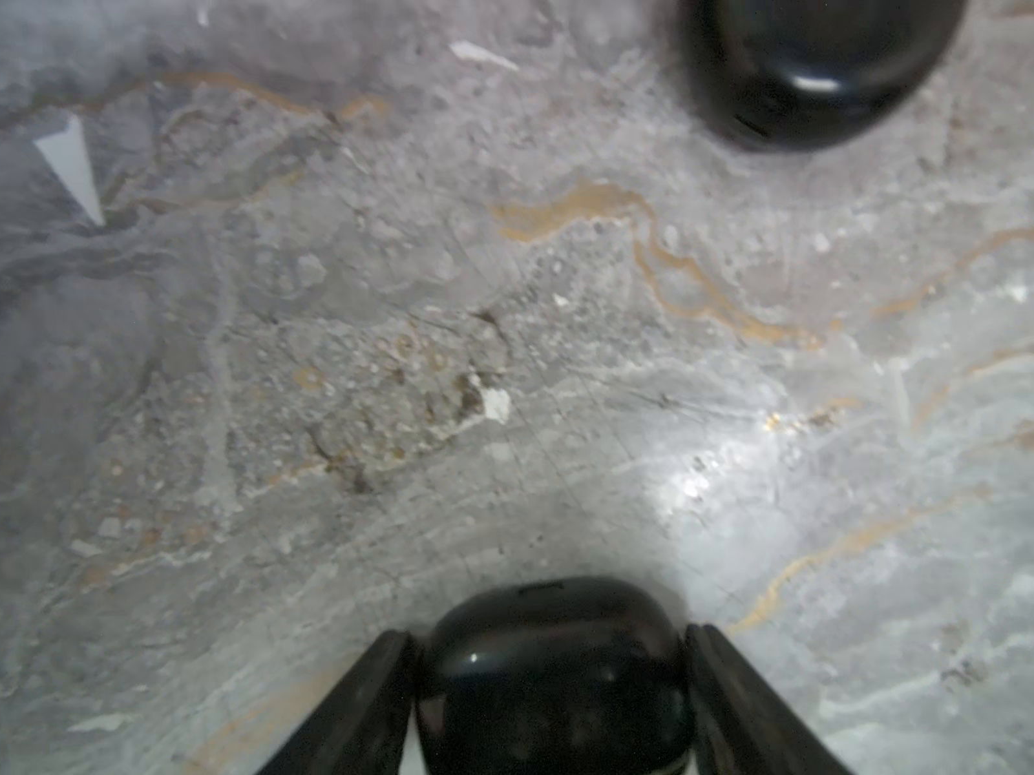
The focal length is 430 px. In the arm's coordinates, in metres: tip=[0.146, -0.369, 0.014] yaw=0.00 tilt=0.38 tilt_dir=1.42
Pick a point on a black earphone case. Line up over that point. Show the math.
Black earphone case: pixel (553, 670)
Where the gripper would land: (548, 642)
Gap right in the image ≈ 0.000 m
Gap up in the image ≈ 0.005 m, ignoring height (the point only appears below the landing spot because of the viewpoint)
Image right, in the arm's axes = (cos(yaw), sin(yaw)) = (cos(0.00), sin(0.00)) = (1.000, 0.000)
Image up, in the arm's axes = (-sin(yaw), cos(yaw)) = (0.000, 1.000)
Move = gap right × image right + gap up × image up = 0.000 × (1.000, 0.000) + 0.005 × (0.000, 1.000) = (0.000, 0.005) m
Goal = tip + move = (0.146, -0.369) + (0.000, 0.005) = (0.146, -0.364) m
Distance to move = √(0.000² + 0.005²) = 0.005 m
Lined up before moving (within 0.02 m)? 0.005 < 0.02, so yes
